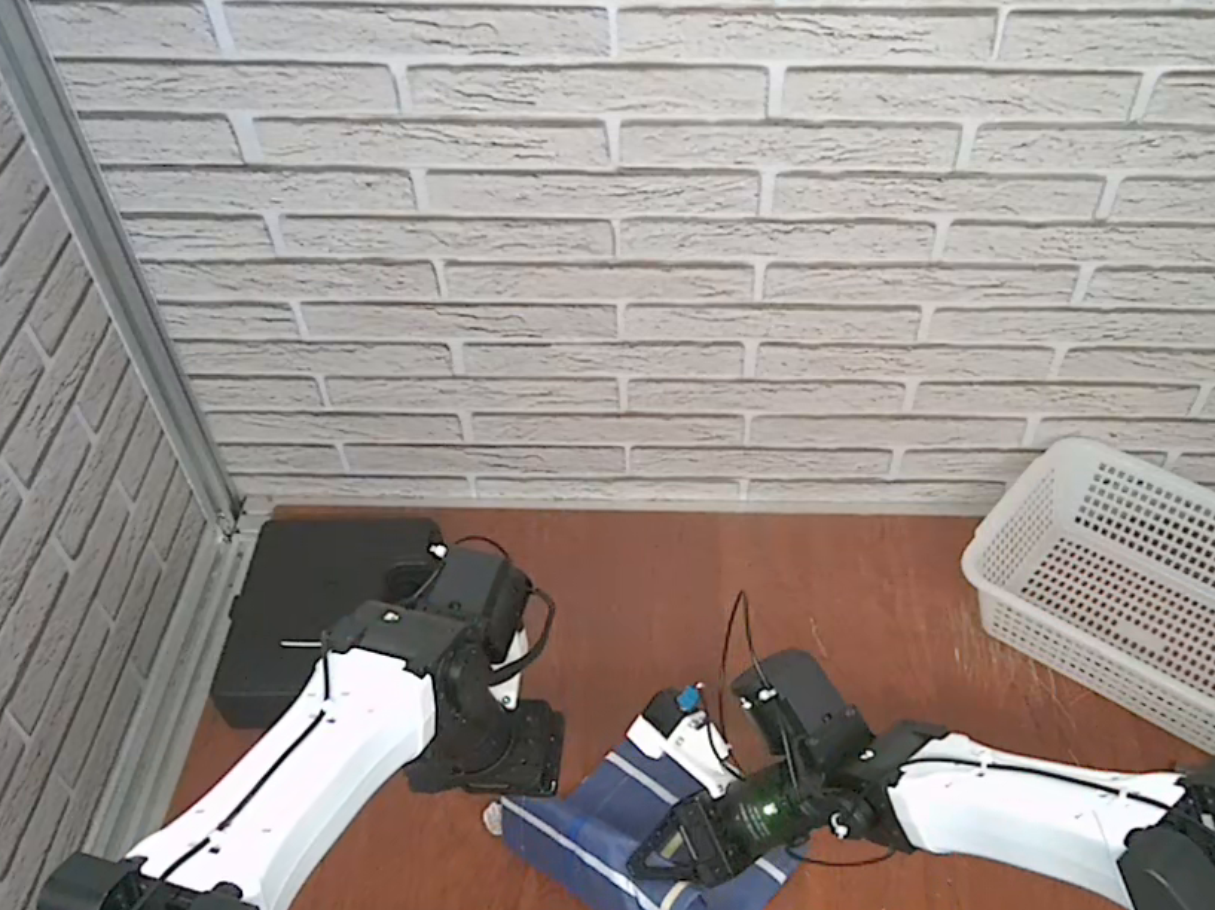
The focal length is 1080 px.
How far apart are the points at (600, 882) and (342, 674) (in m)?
0.345
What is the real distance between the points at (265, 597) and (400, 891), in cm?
33.8
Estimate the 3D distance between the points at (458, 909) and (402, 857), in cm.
7.5
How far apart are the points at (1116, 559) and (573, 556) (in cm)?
59.8
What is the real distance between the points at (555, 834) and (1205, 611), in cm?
72.6
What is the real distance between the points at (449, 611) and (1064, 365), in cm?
73.9
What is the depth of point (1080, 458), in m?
1.156
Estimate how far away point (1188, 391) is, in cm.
115.1
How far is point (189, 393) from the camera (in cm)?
113.8
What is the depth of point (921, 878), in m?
0.948
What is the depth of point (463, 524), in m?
1.223
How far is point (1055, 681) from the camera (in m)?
1.083
